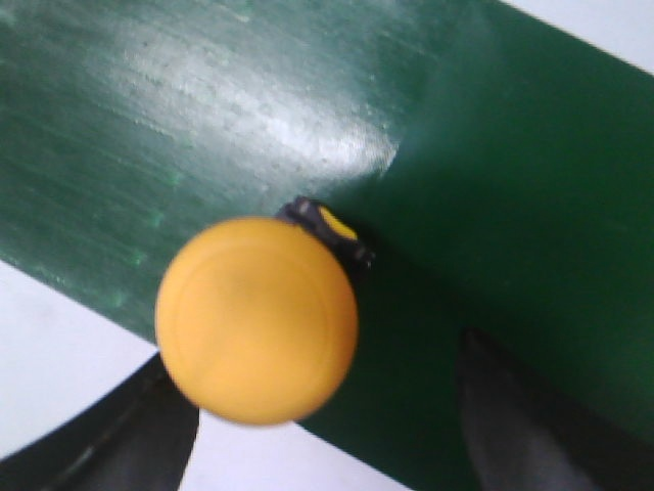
1. How much farther than the surface at x=198, y=330 is the surface at x=183, y=84 from the camera?
8.7 centimetres
2. Looking at this photo, is the surface at x=290, y=377 or the surface at x=312, y=86 farther from where the picture was taken?
the surface at x=312, y=86
3. nearer the camera? the surface at x=189, y=95 or the surface at x=568, y=473
the surface at x=568, y=473
